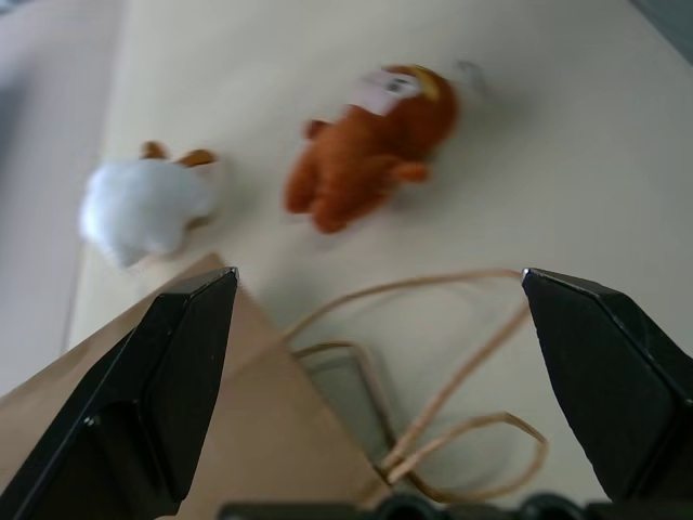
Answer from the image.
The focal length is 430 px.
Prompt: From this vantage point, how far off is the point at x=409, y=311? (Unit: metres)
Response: about 0.197m

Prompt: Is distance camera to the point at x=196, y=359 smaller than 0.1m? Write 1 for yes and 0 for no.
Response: 1

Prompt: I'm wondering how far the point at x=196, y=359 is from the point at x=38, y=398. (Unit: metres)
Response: about 0.172m

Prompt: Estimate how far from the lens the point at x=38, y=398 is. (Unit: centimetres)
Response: about 19.6cm

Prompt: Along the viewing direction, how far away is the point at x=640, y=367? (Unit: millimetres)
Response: about 65mm

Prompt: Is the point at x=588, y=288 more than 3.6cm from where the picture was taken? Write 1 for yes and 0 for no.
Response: 1

